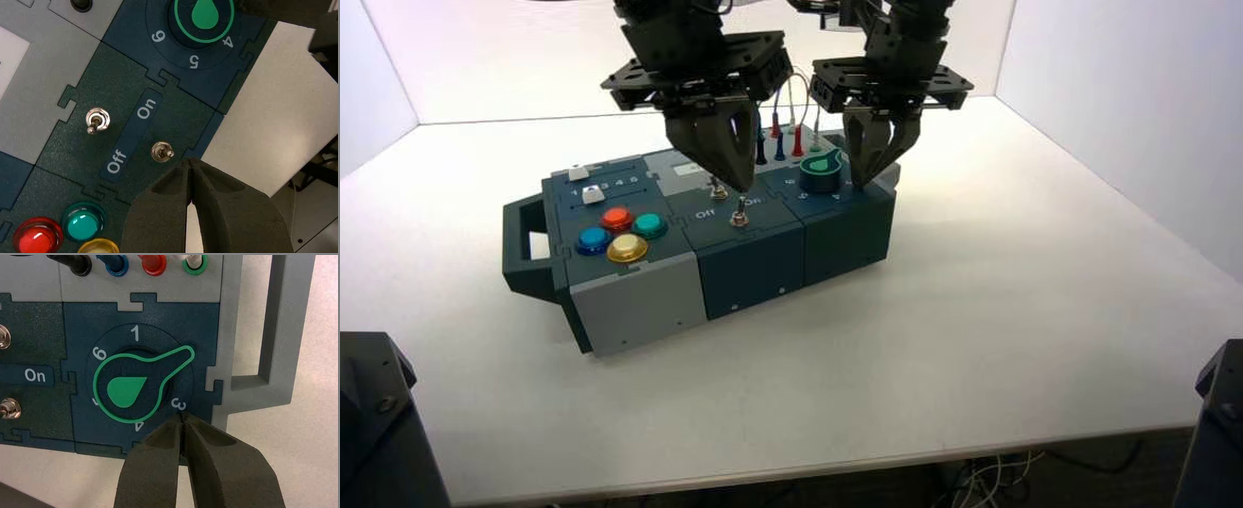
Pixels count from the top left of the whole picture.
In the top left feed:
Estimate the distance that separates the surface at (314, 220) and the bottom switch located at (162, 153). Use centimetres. The distance is about 47.1 cm.
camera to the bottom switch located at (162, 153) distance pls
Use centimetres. About 17.8 cm.
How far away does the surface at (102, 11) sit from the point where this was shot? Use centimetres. 15.5 cm or so.
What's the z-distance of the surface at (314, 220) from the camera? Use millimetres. Around 476 mm.
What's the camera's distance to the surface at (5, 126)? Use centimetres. Approximately 15.5 cm.
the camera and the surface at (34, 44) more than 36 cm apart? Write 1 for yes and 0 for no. 0
